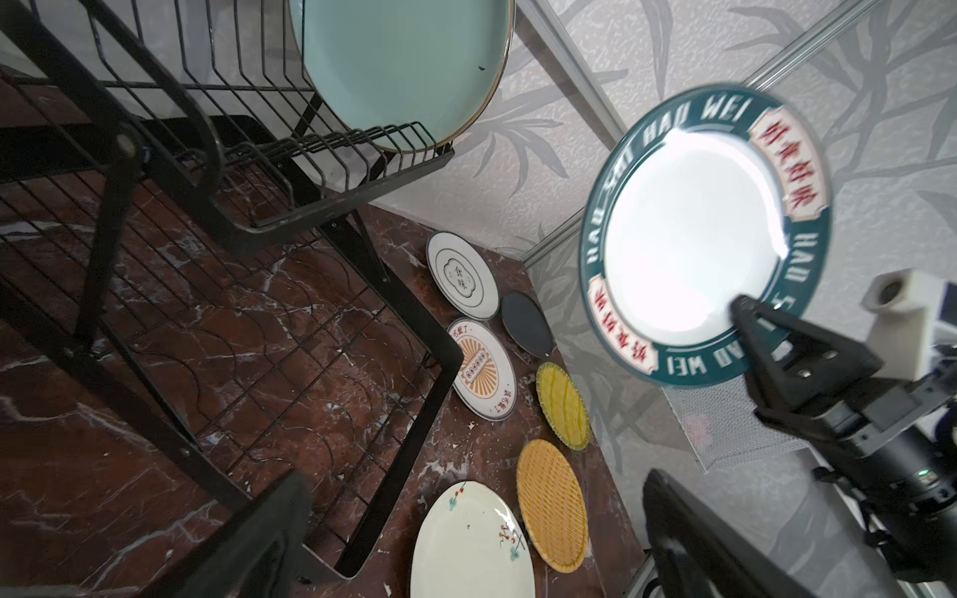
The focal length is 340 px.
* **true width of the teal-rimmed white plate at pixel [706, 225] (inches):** 7.7
